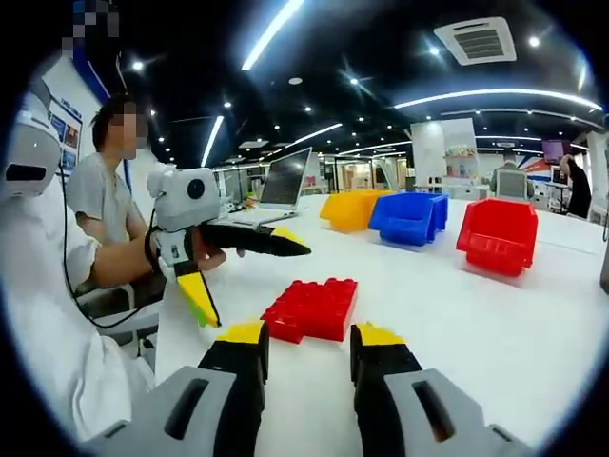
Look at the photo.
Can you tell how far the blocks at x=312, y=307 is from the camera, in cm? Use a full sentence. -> The camera sees the blocks at x=312, y=307 at a depth of 15.0 centimeters.
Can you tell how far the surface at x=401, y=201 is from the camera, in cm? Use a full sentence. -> The camera sees the surface at x=401, y=201 at a depth of 41.3 centimeters.
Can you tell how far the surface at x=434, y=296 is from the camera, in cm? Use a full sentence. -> The camera sees the surface at x=434, y=296 at a depth of 16.8 centimeters.
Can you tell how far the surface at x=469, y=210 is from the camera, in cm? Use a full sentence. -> The camera sees the surface at x=469, y=210 at a depth of 21.0 centimeters.
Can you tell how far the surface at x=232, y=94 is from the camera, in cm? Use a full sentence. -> The camera sees the surface at x=232, y=94 at a depth of 279.7 centimeters.
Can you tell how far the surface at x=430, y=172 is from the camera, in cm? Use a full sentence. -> The camera sees the surface at x=430, y=172 at a depth of 391.7 centimeters.
